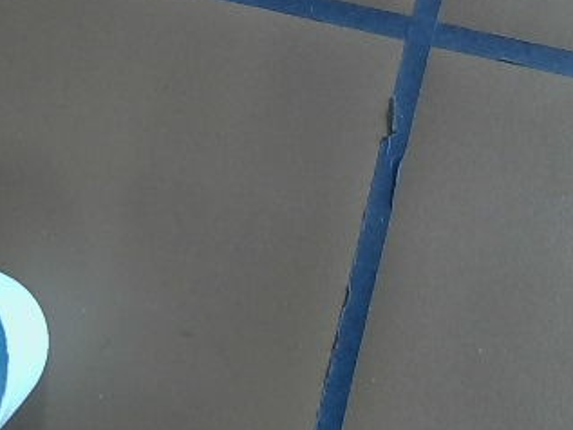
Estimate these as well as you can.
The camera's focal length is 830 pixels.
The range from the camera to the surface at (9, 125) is 32.8 centimeters.
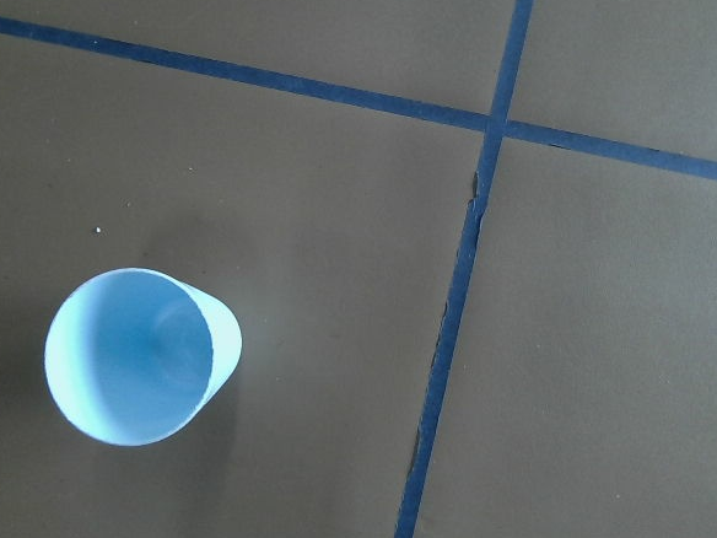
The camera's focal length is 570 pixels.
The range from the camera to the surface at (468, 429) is 32.0 centimeters.
